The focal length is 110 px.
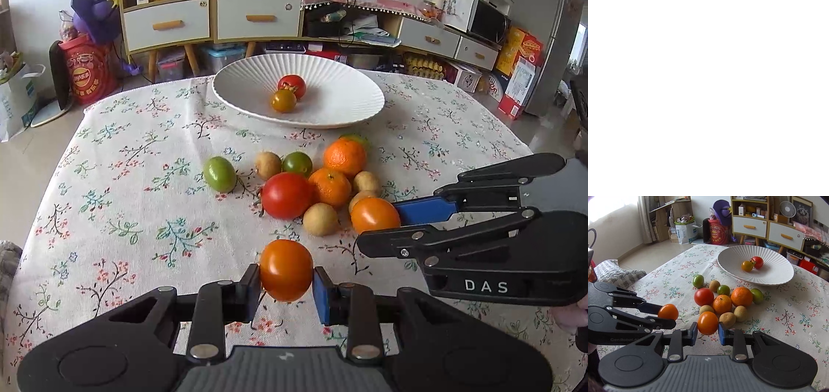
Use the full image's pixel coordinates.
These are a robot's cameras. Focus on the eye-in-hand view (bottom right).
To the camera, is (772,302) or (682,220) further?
(682,220)

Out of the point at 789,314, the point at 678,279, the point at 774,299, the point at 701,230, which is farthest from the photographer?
the point at 701,230

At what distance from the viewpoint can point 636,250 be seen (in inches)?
69.05

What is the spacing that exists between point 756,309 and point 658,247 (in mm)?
1841

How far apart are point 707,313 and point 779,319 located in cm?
14.4

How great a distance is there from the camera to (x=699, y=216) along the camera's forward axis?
1.35 meters

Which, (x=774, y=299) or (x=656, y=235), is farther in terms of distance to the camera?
(x=656, y=235)

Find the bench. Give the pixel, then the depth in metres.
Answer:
(784,316), 0.182 metres

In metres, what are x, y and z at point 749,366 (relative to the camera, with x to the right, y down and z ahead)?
(0.022, 0.036, 0.049)

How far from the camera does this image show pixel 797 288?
230 mm

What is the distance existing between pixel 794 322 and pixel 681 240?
5.483 feet

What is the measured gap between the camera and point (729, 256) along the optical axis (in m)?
0.30

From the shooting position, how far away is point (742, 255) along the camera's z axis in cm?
31.5

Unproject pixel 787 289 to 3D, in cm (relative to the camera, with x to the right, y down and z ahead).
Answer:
(20.2, -2.4, 23.2)

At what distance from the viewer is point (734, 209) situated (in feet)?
2.83

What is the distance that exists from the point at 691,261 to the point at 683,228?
4.162 ft

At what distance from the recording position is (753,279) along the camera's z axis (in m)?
0.23

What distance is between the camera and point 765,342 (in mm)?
75
